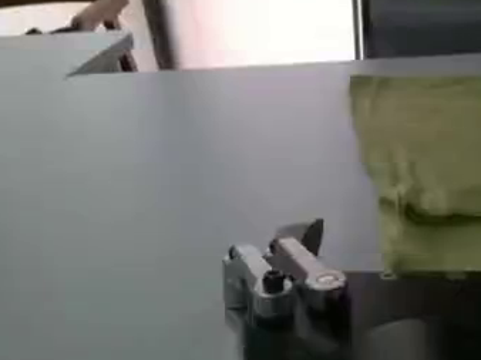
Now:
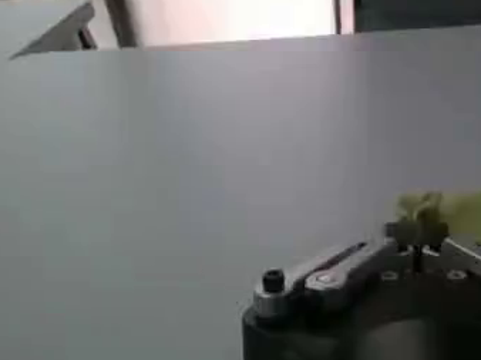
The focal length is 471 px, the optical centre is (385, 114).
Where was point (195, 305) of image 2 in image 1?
[174, 245]
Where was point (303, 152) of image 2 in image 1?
[277, 150]
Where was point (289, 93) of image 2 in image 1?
[277, 106]
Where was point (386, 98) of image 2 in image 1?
[355, 112]
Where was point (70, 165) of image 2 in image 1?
[99, 155]
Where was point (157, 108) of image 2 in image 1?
[171, 116]
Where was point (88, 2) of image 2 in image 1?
[129, 35]
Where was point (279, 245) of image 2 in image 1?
[242, 210]
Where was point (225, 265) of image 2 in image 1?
[200, 222]
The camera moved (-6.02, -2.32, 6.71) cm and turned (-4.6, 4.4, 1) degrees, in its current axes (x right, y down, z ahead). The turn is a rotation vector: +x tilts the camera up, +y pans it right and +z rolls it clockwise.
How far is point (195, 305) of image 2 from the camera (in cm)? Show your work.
Same point in image 1: (174, 245)
Lens distortion: small
With the camera's turn undone = (174, 245) rotated by (4.6, -4.4, -1) degrees = (136, 213)
Parallax in y = 213 - 305 = -92 px
Pixels from centre = 213 - 114 = 99 px
Depth = (focal length * move down - pixels from centre * move ahead) / parallax = (471 * (-2.32) - 99 * 6.71) / (-92) = (-1092.72 - 664.29) / (-92) = -1757.01 / (-92) = 19.1 cm
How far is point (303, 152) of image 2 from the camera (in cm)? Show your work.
Same point in image 1: (277, 150)
Lens distortion: small
With the camera's turn undone = (277, 150) rotated by (4.6, -4.4, -1) degrees = (239, 115)
Parallax in x = 239 - 303 = -64 px
Pixels from centre = 239 - 385 = -146 px
Depth = (focal length * move right - pixels from centre * move ahead) / parallax = (471 * (-6.02) - (-146) * 6.71) / (-64) = (-2835.42 - (-979.66)) / (-64) = -1855.76 / (-64) = 29.0 cm
